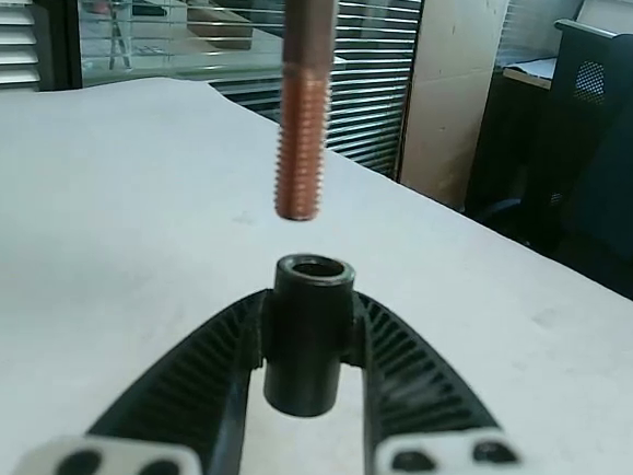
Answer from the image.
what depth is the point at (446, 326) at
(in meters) Approximately 0.354 m
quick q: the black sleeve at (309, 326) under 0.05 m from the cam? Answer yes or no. No
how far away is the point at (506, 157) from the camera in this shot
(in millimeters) Approximately 1920 mm
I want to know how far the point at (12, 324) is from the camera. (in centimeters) Approximately 28.7 cm
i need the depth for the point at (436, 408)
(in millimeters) Approximately 88 mm
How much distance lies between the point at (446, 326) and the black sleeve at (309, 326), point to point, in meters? Approximately 0.254 m
